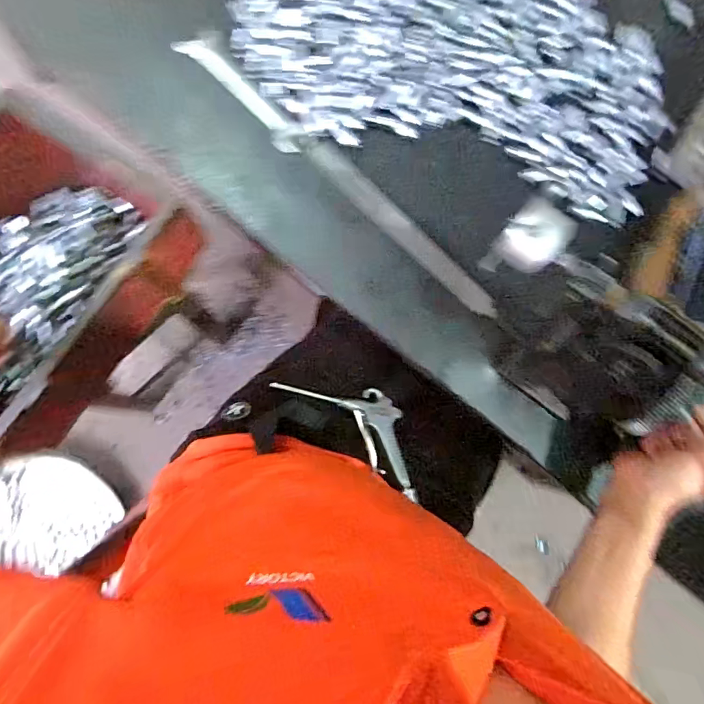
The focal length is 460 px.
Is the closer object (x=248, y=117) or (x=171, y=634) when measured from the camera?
(x=171, y=634)

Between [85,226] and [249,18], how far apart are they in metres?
0.332

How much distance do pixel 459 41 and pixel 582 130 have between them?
175mm

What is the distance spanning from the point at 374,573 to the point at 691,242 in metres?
0.490

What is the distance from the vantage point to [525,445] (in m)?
0.483

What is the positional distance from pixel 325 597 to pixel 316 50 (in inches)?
20.29

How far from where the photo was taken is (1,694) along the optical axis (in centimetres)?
16.3

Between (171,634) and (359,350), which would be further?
(359,350)

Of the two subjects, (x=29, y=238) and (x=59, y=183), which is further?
(x=59, y=183)

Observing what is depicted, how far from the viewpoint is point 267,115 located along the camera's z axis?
1.608 feet

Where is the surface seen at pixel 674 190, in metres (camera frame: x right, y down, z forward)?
(0.367, -0.184, 0.524)

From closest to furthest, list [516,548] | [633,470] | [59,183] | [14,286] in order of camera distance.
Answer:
[633,470] → [14,286] → [59,183] → [516,548]

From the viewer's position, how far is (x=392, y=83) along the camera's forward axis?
0.500m

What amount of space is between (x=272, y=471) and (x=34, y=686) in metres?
0.253

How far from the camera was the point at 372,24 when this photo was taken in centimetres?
48.2

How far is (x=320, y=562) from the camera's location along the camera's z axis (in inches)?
9.85

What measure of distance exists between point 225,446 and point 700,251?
55.2 cm

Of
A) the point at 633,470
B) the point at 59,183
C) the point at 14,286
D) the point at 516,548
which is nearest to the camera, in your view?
the point at 633,470

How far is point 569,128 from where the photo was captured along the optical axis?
1.749 feet

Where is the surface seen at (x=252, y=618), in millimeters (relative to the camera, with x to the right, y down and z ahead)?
(-43, 116, 200)

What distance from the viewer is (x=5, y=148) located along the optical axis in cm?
62.5

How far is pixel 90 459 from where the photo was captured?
3.182 feet

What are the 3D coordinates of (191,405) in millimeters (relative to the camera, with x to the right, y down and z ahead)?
(-355, 119, 1018)
